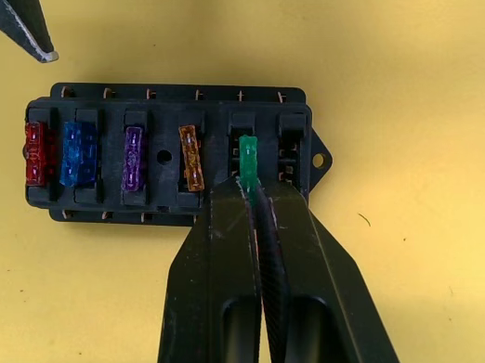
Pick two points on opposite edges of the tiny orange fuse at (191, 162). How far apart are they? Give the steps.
Real span ≈ 2.2 cm
Edges: (186, 125), (196, 190)
Span in pixels = √((196 - 186)² + (190 - 125)²) = 66 px
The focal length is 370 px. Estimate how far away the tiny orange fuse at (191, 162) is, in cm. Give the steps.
Distance from the camera = focal length · real span / span in pixels = 370 · 2.2 / 66 = 12.3 cm
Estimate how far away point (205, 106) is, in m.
0.124
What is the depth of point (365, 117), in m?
0.136
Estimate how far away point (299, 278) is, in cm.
6.1
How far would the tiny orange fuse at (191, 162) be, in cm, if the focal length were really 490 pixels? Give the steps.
Distance from the camera = focal length · real span / span in pixels = 490 · 2.2 / 66 = 16.3 cm
